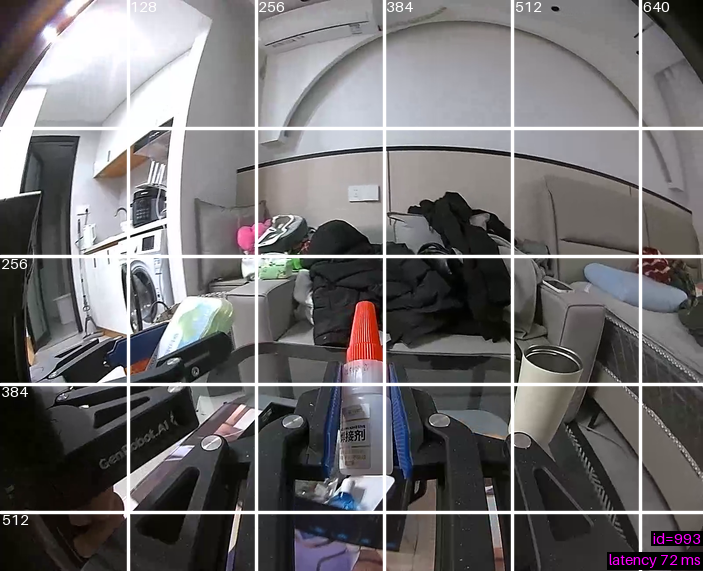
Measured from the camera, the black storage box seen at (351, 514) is 158 mm away.
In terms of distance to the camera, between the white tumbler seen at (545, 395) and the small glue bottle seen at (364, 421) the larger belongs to the white tumbler.
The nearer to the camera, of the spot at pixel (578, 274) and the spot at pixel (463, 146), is the spot at pixel (578, 274).
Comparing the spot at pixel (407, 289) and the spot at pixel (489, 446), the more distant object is the spot at pixel (407, 289).
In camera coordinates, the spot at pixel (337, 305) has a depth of 955 mm.
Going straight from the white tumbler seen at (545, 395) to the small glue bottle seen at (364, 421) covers 256 mm.
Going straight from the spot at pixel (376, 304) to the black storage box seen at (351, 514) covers 841 mm.
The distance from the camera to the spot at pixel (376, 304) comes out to 982 mm.
